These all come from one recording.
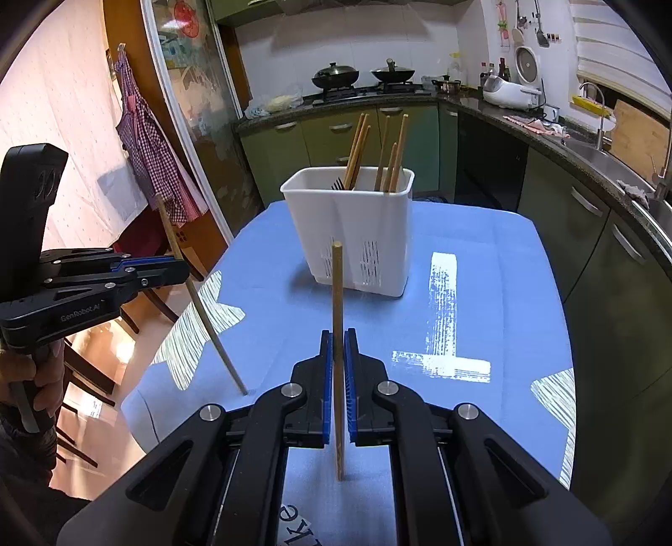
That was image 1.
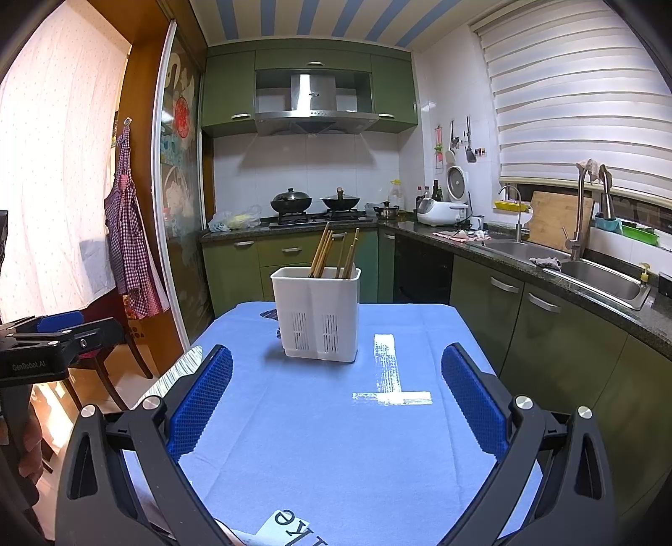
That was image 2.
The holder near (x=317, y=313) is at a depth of forty-two centimetres.
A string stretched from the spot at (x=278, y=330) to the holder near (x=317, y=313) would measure eighteen centimetres.
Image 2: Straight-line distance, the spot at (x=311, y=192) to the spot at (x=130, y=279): one hundred sixty-seven centimetres.
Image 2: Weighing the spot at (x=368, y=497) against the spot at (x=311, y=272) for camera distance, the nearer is the spot at (x=368, y=497).
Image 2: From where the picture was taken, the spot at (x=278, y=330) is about fifty-six centimetres away.
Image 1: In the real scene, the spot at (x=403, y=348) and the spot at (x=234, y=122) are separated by one hundred seventy-two centimetres, point to point.
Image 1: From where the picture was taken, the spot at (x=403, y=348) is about twenty-nine centimetres away.
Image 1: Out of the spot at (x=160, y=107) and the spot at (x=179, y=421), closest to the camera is the spot at (x=179, y=421).
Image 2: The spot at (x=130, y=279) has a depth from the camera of ninety-six centimetres.
